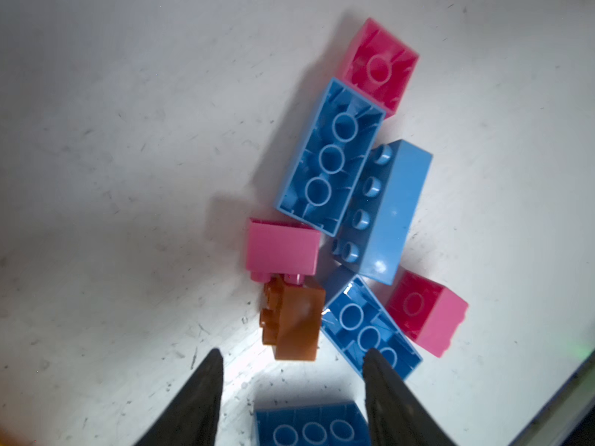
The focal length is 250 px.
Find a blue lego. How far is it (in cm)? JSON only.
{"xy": [369, 245], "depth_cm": 11.7}
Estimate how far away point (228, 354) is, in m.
0.14
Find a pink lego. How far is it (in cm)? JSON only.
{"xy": [425, 309], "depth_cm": 13.2}
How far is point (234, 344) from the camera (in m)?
0.14
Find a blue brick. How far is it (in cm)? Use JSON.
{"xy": [359, 327], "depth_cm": 13.4}
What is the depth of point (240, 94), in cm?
13.0
